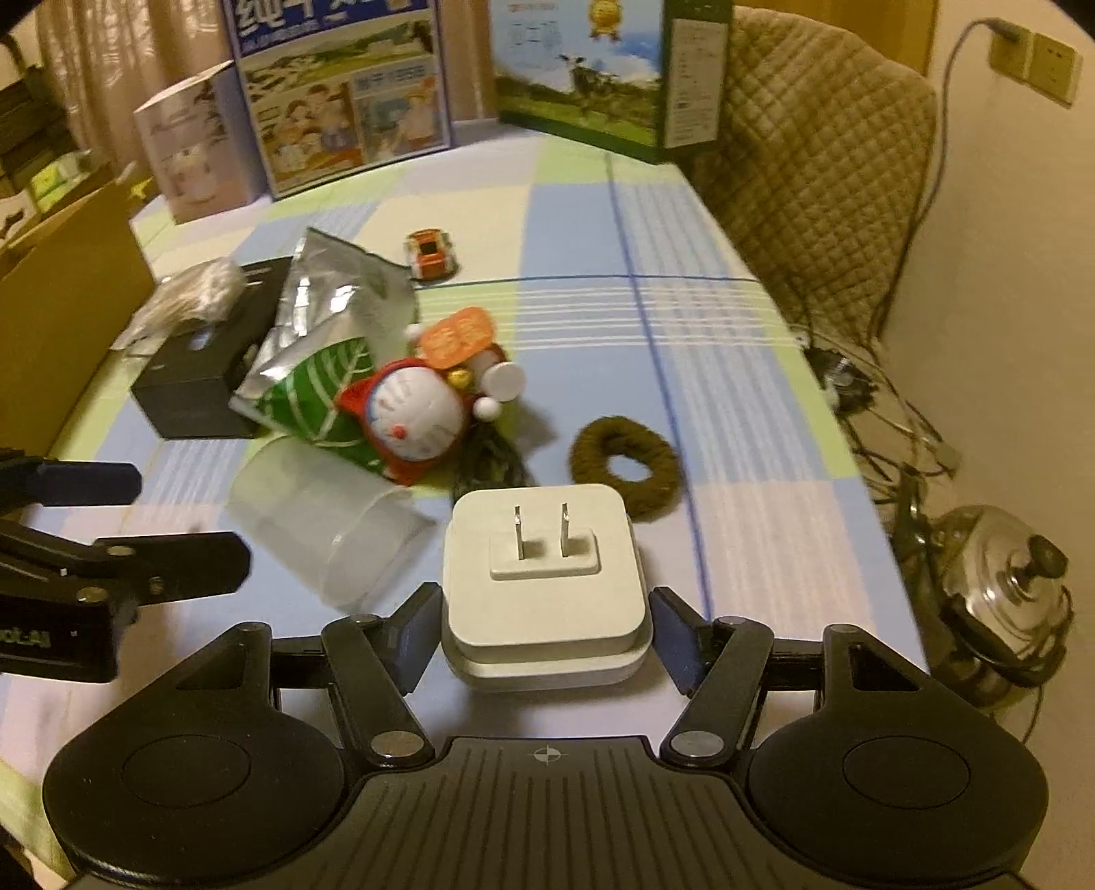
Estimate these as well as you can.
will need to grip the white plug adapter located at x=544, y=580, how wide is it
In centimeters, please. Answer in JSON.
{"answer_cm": 5.2}

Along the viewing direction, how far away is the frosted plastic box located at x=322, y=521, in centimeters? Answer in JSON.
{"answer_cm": 18.0}

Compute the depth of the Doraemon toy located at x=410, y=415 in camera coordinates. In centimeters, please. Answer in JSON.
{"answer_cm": 19.6}

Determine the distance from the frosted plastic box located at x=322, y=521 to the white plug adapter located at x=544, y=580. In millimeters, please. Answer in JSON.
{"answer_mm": 98}

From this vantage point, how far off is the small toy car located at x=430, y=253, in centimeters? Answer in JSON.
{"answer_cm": 33.2}

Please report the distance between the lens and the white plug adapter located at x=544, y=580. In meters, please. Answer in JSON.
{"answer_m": 0.130}

